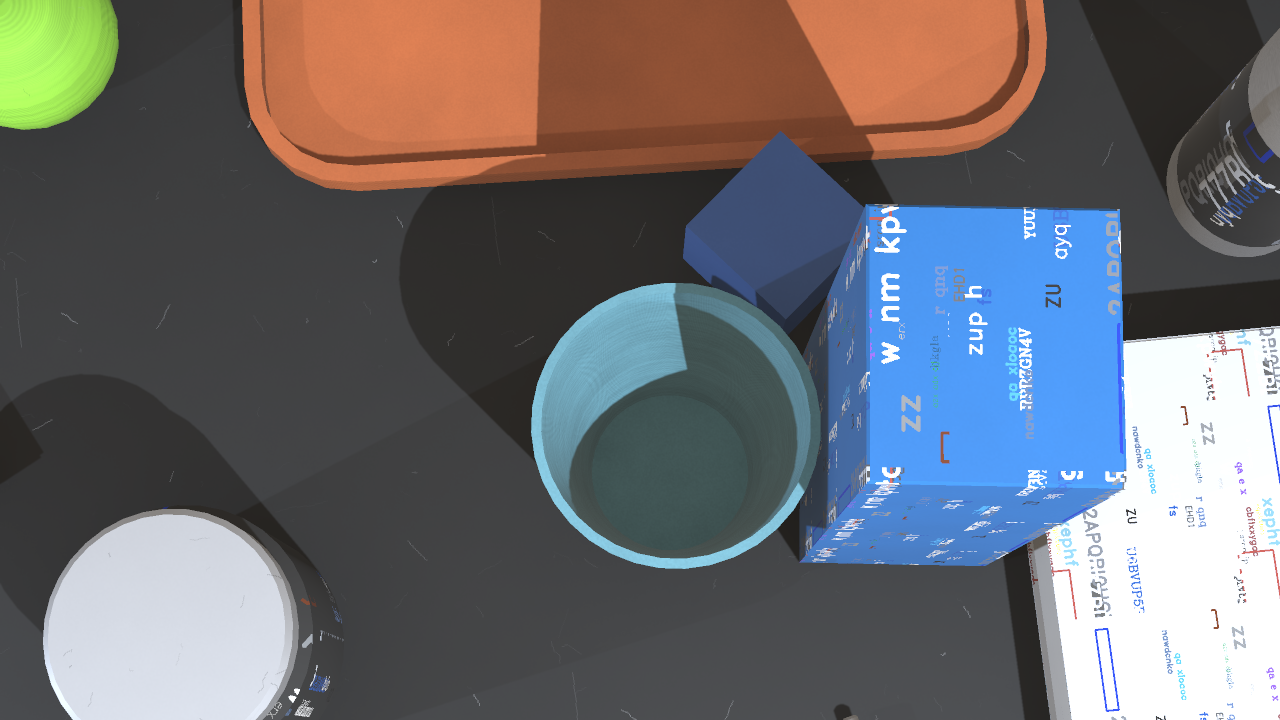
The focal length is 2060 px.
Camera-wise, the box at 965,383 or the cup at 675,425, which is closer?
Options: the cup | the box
the box

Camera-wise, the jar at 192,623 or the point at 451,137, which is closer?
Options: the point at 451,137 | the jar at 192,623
the jar at 192,623

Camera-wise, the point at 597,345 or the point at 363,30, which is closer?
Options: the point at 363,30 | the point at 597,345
the point at 597,345

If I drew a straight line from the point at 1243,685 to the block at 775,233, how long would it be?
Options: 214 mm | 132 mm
214 mm

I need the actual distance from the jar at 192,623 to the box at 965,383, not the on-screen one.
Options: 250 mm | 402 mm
250 mm

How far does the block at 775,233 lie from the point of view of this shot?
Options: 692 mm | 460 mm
692 mm

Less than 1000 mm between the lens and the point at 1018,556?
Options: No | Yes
Yes

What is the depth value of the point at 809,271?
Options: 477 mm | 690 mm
690 mm

